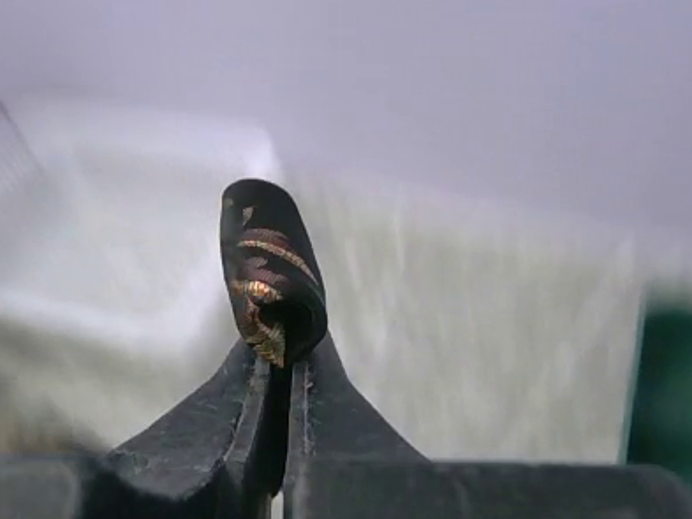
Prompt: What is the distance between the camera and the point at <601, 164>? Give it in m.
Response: 0.654 metres

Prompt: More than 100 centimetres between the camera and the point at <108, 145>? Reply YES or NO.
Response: NO

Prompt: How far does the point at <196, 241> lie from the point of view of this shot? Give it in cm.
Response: 79.4 centimetres

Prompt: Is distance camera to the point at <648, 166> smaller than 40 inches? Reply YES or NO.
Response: YES

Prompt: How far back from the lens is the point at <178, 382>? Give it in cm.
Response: 68.2 centimetres

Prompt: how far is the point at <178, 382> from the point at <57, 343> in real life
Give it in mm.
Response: 148 millimetres

